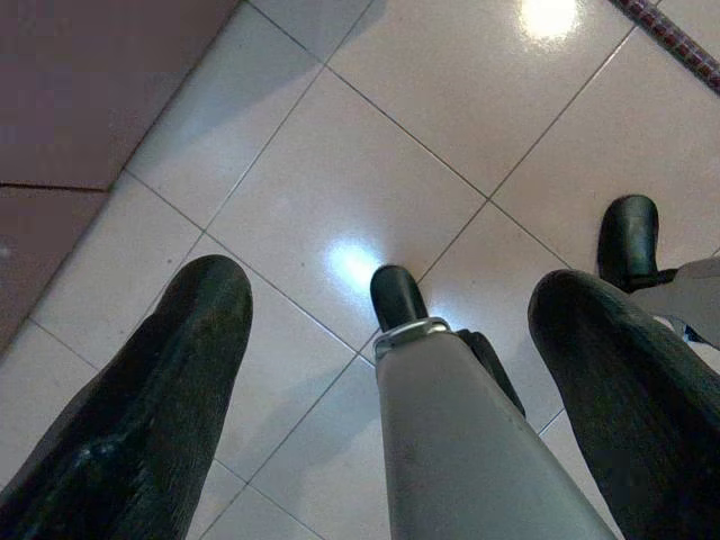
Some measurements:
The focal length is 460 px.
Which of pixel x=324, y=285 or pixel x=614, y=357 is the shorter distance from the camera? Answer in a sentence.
Measured from the camera, the closer of pixel x=324, y=285 and pixel x=614, y=357 is pixel x=614, y=357.
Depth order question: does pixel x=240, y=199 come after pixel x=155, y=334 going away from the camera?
yep
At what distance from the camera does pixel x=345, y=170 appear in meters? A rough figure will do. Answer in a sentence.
Looking through the camera, pixel x=345, y=170 is about 0.65 m away.
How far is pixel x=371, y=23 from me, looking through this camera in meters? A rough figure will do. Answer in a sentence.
The depth of pixel x=371, y=23 is 0.61 m.
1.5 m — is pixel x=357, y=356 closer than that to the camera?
yep
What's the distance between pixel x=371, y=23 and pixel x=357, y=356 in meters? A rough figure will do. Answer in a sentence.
A straight line from pixel x=371, y=23 to pixel x=357, y=356 would be 0.47 m long.
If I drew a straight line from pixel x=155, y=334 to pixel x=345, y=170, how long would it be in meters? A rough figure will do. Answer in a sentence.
The actual distance between pixel x=155, y=334 and pixel x=345, y=170 is close to 0.59 m.
